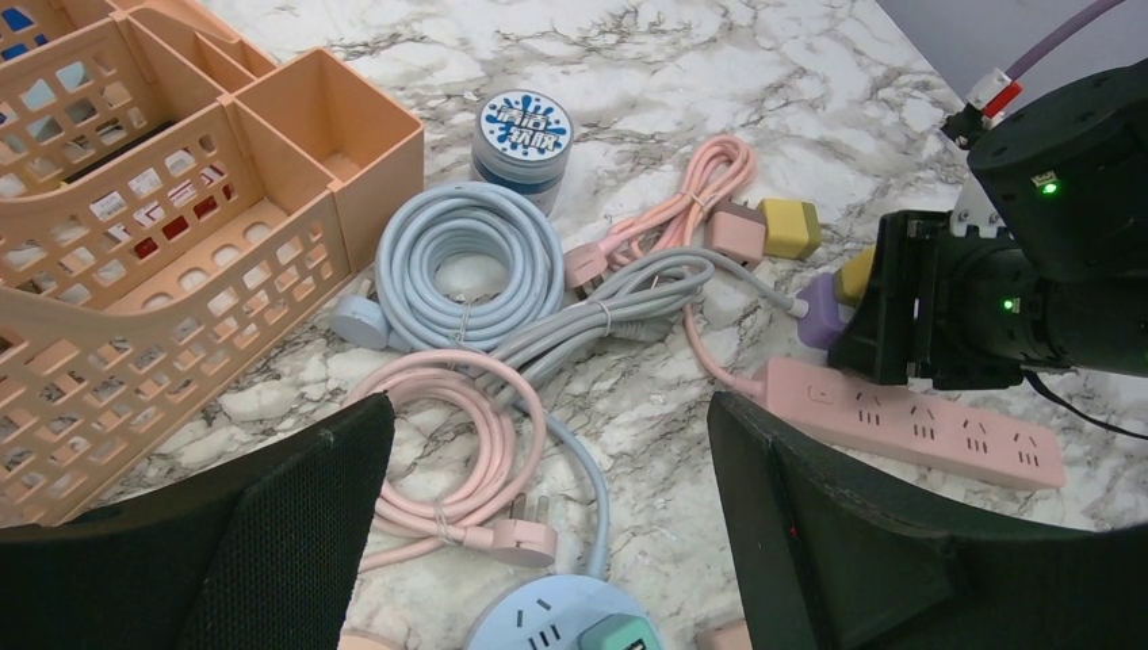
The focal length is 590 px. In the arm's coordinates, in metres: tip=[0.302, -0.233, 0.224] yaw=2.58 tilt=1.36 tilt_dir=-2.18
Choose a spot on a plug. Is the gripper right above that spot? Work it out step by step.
Plug: at (524, 547)
Spot straight below the gripper: (482, 525)
Error right in the image ≈ 0.022 m
Error up in the image ≈ -0.012 m
Image right, in the arm's axes = (cos(yaw), sin(yaw)) = (cos(2.58), sin(2.58)) = (-0.846, 0.533)
Image up, in the arm's axes = (-sin(yaw), cos(yaw)) = (-0.533, -0.846)
Move = error right · image right + error up · image up = 0.022 · (-0.846, 0.533) + (-0.012) · (-0.533, -0.846) = (-0.012, 0.022) m
New position = tip + move = (0.302, -0.233) + (-0.012, 0.022) = (0.290, -0.211) m
Distance to move = √((-0.012)² + 0.022²) = 0.025 m
Lined up (within 0.02 m)? 0.025 ≥ 0.02, so no
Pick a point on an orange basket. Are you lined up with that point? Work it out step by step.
Orange basket: at (188, 226)
Spot straight below the gripper: (482, 525)
Error right in the image ≈ -0.186 m
Error up in the image ≈ 0.166 m
Image right, in the arm's axes = (cos(yaw), sin(yaw)) = (cos(2.58), sin(2.58)) = (-0.846, 0.533)
Image up, in the arm's axes = (-sin(yaw), cos(yaw)) = (-0.533, -0.846)
Move = error right · image right + error up · image up = -0.186 · (-0.846, 0.533) + 0.166 · (-0.533, -0.846) = (0.069, -0.240) m
New position = tip + move = (0.302, -0.233) + (0.069, -0.240) = (0.371, -0.473) m
Distance to move = √(0.069² + (-0.240)²) = 0.250 m
Lined up (within 0.02 m)? 0.250 ≥ 0.02, so no
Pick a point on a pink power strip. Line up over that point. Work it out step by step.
Pink power strip: at (887, 420)
Spot straight below the gripper: (482, 525)
Error right in the image ≈ 0.266 m
Error up in the image ≈ 0.074 m
Image right, in the arm's axes = (cos(yaw), sin(yaw)) = (cos(2.58), sin(2.58)) = (-0.846, 0.533)
Image up, in the arm's axes = (-sin(yaw), cos(yaw)) = (-0.533, -0.846)
Move = error right · image right + error up · image up = 0.266 · (-0.846, 0.533) + 0.074 · (-0.533, -0.846) = (-0.264, 0.079) m
New position = tip + move = (0.302, -0.233) + (-0.264, 0.079) = (0.038, -0.154) m
Distance to move = √((-0.264)² + 0.079²) = 0.276 m
Already lined up (within 0.02 m)? 0.276 ≥ 0.02, so no
